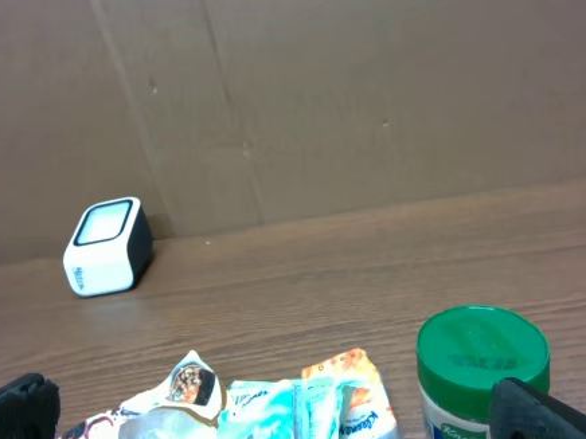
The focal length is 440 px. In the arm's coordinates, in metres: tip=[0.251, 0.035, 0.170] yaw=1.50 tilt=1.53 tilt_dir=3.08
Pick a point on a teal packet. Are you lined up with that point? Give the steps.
Teal packet: pixel (286, 428)
Spot straight below the gripper: below the image
Error right in the image ≈ -0.024 m
Error up in the image ≈ 0.087 m
Image right, in the arm's axes = (cos(yaw), sin(yaw)) = (cos(1.50), sin(1.50)) = (0.071, 0.997)
Image up, in the arm's axes = (-sin(yaw), cos(yaw)) = (-0.997, 0.071)
Move = error right * image right + error up * image up = -0.024 * (0.071, 0.997) + 0.087 * (-0.997, 0.071) = (-0.088, -0.018) m
Goal = tip + move = (0.251, 0.035) + (-0.088, -0.018) = (0.163, 0.017) m
Length of the move = sqrt((-0.088)^2 + (-0.018)^2) = 0.090 m
Lined up (within 0.02 m)? 0.090 >= 0.02, so no
